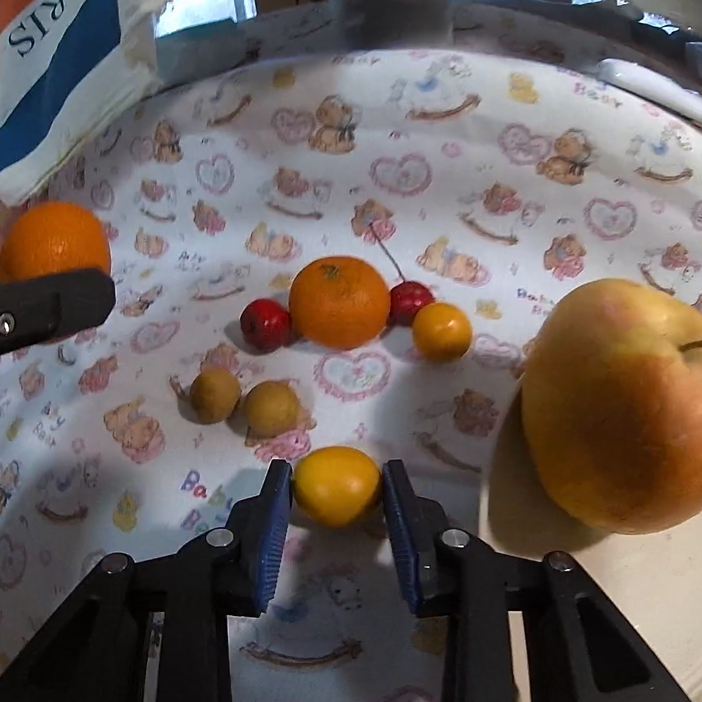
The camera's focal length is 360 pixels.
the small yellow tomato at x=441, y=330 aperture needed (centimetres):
2.8
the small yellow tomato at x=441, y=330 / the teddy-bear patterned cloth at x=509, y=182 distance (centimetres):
10.4
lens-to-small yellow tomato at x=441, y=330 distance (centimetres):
15.7
